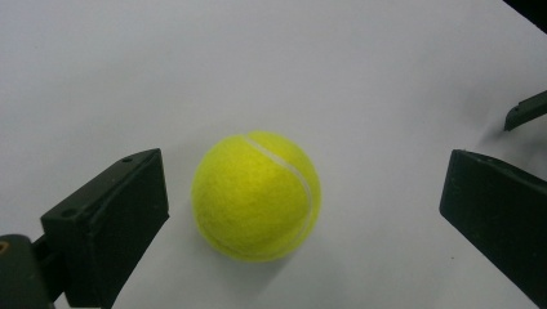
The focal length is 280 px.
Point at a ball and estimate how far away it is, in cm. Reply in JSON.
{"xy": [257, 195], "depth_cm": 11.8}
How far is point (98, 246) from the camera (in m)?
0.061
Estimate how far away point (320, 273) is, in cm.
17.4
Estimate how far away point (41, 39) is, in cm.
18.9
